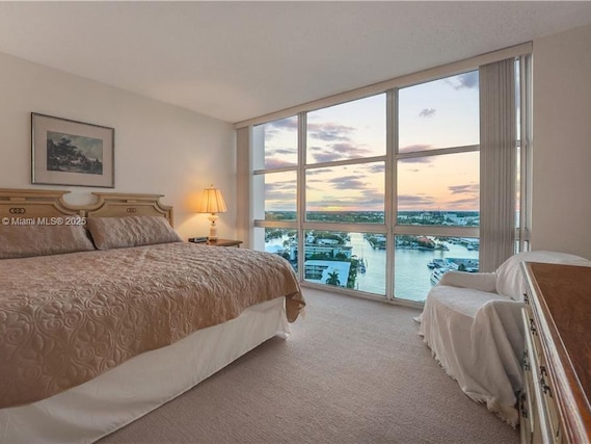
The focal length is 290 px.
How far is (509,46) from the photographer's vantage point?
2.65m

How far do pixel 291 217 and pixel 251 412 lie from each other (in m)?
2.96

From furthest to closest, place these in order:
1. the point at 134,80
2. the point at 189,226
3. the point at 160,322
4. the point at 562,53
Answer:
1. the point at 189,226
2. the point at 134,80
3. the point at 562,53
4. the point at 160,322

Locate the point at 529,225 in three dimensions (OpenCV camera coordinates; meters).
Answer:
(2.07, 0.03, 2.68)

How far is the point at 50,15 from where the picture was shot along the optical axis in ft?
6.73

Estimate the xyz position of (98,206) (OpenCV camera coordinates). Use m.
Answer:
(-2.19, -0.17, 3.13)

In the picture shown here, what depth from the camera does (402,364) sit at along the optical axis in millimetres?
2109

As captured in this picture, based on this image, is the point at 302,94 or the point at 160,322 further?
the point at 302,94

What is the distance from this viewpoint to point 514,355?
1.65 m

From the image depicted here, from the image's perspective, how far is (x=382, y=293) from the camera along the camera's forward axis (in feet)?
11.8

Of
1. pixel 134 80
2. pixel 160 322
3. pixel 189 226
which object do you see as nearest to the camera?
pixel 160 322

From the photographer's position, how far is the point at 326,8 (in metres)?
2.07

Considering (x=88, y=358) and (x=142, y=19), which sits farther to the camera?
(x=142, y=19)

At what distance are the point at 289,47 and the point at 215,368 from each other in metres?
2.62

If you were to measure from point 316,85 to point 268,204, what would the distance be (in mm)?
1927

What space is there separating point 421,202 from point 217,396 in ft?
8.95

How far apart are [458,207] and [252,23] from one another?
257 cm

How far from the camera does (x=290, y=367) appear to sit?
80.4 inches

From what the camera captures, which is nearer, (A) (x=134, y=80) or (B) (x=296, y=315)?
(B) (x=296, y=315)

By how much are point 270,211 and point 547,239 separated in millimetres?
3270

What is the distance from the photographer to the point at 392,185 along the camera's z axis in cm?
342

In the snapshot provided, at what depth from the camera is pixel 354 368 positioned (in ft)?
6.72

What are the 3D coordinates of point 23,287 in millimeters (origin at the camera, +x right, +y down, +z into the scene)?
(-1332, 320, 1363)
